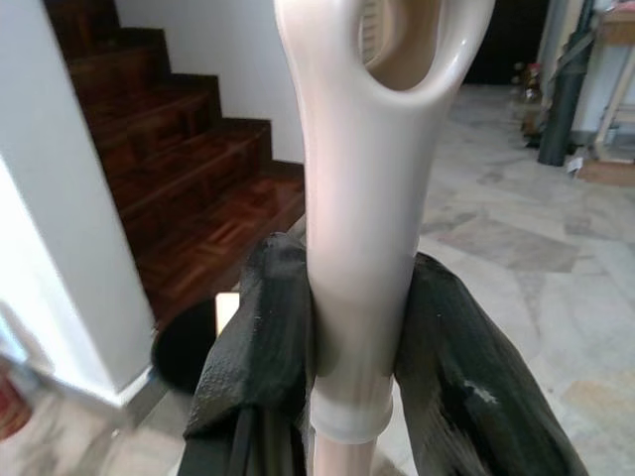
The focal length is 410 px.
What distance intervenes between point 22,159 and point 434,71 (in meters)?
0.72

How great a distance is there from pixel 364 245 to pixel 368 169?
0.01 m

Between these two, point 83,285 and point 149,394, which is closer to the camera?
point 83,285

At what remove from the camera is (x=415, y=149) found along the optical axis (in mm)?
61

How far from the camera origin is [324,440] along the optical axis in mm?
103

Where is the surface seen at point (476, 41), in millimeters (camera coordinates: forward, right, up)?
(64, 25, 31)

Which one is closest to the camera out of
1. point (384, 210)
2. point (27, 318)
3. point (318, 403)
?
point (384, 210)

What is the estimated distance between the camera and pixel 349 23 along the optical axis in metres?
0.05

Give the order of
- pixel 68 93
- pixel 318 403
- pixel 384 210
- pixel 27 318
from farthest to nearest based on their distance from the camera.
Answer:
pixel 27 318
pixel 68 93
pixel 318 403
pixel 384 210

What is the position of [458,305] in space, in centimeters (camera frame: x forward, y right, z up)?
(7.1, 2.4, -1.2)

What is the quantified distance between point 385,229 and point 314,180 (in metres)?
0.01

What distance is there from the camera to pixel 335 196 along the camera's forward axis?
6.4 cm

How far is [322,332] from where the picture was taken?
8.0 centimetres

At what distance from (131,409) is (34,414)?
0.897 ft

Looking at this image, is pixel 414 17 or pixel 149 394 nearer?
pixel 414 17

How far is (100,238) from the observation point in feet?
2.52

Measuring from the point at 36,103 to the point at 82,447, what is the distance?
28.48 inches

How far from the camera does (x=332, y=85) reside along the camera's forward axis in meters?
0.06

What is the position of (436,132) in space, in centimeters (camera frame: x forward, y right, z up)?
(6.4, 1.8, 1.6)

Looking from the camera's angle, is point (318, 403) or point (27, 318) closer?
point (318, 403)

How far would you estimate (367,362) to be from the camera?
0.271 feet

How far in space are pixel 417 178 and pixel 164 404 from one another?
1.07 meters

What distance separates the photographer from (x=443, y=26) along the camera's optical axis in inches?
2.58
